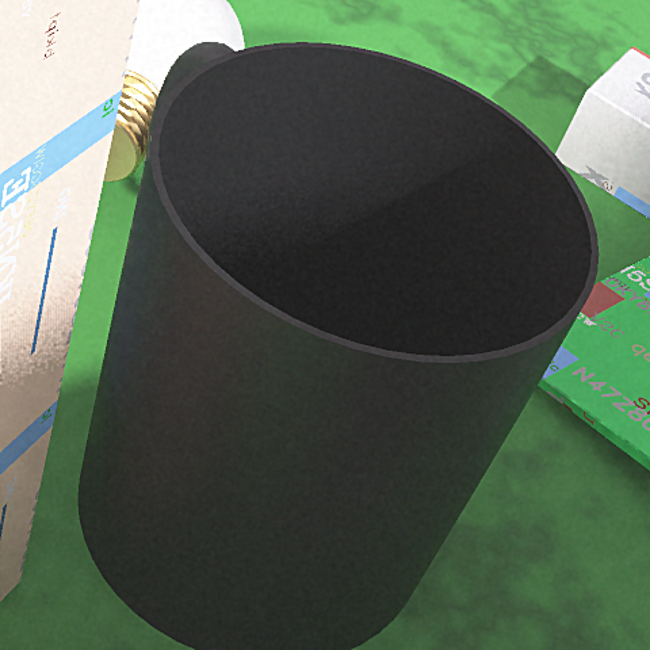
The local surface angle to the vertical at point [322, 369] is 0 deg.
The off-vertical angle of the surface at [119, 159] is 0 deg.
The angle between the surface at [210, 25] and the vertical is 53 deg.
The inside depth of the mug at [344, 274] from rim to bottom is 11.2 cm.
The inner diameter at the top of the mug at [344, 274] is 9.6 cm.
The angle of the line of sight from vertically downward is 46 deg.
